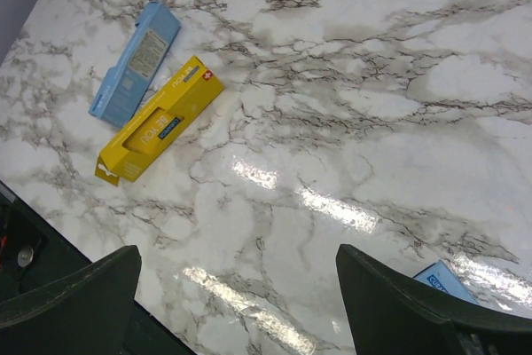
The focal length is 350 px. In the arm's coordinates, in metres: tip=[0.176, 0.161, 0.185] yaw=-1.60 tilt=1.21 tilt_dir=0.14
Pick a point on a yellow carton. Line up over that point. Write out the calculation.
Yellow carton: pixel (193, 87)
Going straight down, the gripper lands at: (326, 283)
Offset right in the picture ≈ -0.118 m
Offset up in the picture ≈ 0.208 m
Picture right, in the arm's axes = (cos(yaw), sin(yaw)) = (cos(-1.60), sin(-1.60)) = (-0.029, -1.000)
Picture up, in the arm's axes = (-sin(yaw), cos(yaw)) = (1.000, -0.029)
Move = offset right · picture right + offset up · picture up = -0.118 · (-0.029, -1.000) + 0.208 · (1.000, -0.029) = (0.211, 0.112) m
New position = tip + move = (0.176, 0.161) + (0.211, 0.112) = (0.387, 0.273) m
Length of the move = √(0.211² + 0.112²) = 0.239 m
Lined up to begin with (within 0.02 m)? 0.239 ≥ 0.02, so no
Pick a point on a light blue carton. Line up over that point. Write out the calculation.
Light blue carton: pixel (127, 81)
Going straight down, the gripper lands at: (326, 283)
Offset right in the picture ≈ -0.218 m
Offset up in the picture ≈ 0.249 m
Picture right, in the arm's axes = (cos(yaw), sin(yaw)) = (cos(-1.60), sin(-1.60)) = (-0.029, -1.000)
Picture up, in the arm's axes = (-sin(yaw), cos(yaw)) = (1.000, -0.029)
Move = offset right · picture right + offset up · picture up = -0.218 · (-0.029, -1.000) + 0.249 · (1.000, -0.029) = (0.255, 0.211) m
New position = tip + move = (0.176, 0.161) + (0.255, 0.211) = (0.431, 0.372) m
Length of the move = √(0.255² + 0.211²) = 0.331 m
Lined up to begin with (within 0.02 m)? 0.331 ≥ 0.02, so no
